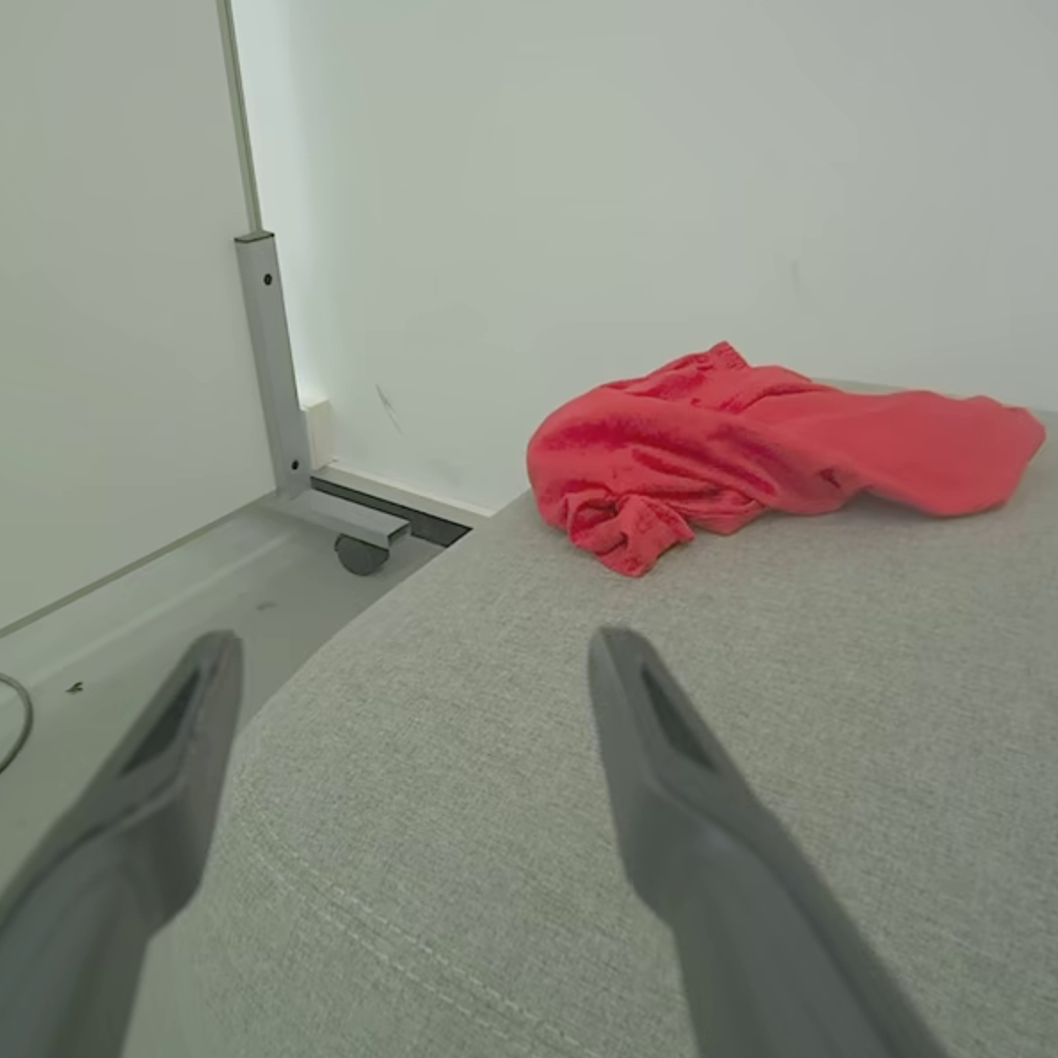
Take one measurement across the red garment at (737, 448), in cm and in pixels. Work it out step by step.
True size ≈ 21.9 cm
Edges: (533, 487), (995, 400)
Size in the image = √((995 − 533)² + (487 − 400)²) = 470 px
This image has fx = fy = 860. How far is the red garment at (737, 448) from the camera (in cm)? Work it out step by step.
Depth = focal length × true size ÷ size in the image = 860 × 21.9 ÷ 470 = 40.1 cm
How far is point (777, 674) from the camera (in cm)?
30.3
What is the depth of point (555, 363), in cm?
85.9
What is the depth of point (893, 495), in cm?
36.1
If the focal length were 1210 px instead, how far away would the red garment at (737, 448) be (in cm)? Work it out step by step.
Depth = focal length × true size ÷ size in the image = 1210 × 21.9 ÷ 470 = 56.4 cm
